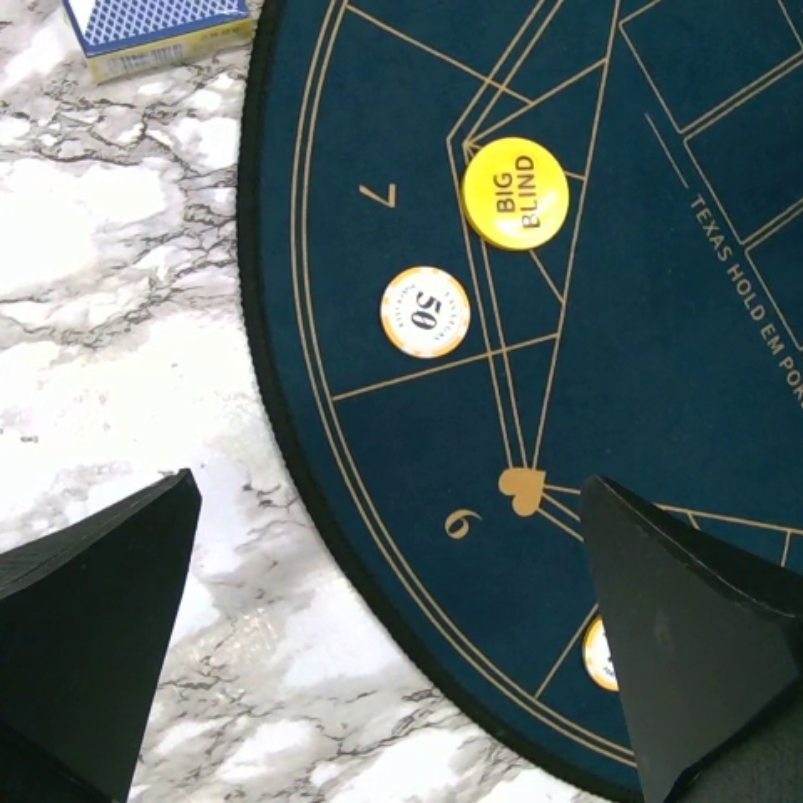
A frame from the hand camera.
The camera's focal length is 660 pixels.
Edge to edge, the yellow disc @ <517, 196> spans 5.0 centimeters.
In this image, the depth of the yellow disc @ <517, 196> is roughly 29.6 centimeters.
